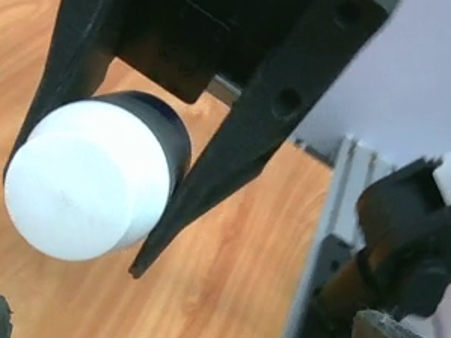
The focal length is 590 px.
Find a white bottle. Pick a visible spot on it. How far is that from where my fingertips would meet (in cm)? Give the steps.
Where the fingertips would meet: at (178, 317), depth: about 14.9 cm
White bottle: at (92, 177), depth: about 16.5 cm
Ahead = object depth - fingertip depth = 16.5 - 14.9 = 1.6 cm
Right of the fingertips: about -2.4 cm
Down from the fingertips: about -3.7 cm
Total distance = sqrt(ahead^2 + right^2 + down^2) = sqrt(1.6^2 + (-2.4)^2 + (-3.7)^2) = 4.7 cm
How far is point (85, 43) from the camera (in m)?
0.193
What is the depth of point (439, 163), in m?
0.407
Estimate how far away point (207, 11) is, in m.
0.207
